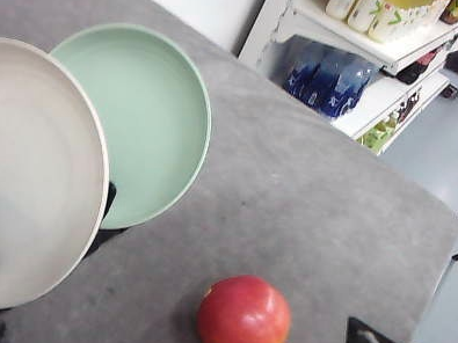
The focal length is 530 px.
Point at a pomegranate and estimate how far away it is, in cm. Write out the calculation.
Location: (245, 319)
Opposite edges: (197, 323), (290, 320)
Size in the image = √((290 - 197)² + (323 - 320)²) = 93 px
Real size ≈ 8.2 cm
Depth = focal length · real size / size in the image = 530 · 8.2 / 93 = 46.7 cm
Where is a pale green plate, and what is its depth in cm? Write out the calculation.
Location: (144, 87)
Opposite edges: (114, 24), (168, 207)
Size in the image = √((168 - 114)² + (207 - 24)²) = 191 px
Real size ≈ 19.3 cm
Depth = focal length · real size / size in the image = 530 · 19.3 / 191 = 53.6 cm
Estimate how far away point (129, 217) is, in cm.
51.3
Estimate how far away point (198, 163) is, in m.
0.496
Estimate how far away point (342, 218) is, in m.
0.746
